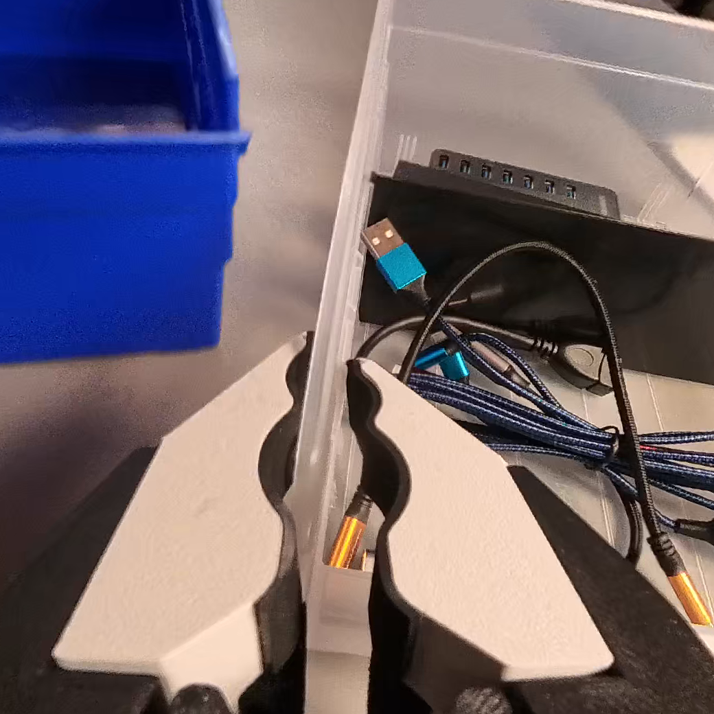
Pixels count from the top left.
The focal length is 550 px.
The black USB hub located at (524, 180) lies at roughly 0.298m from the camera.
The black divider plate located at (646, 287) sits 0.225m from the camera.
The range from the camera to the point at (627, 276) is 0.222m.
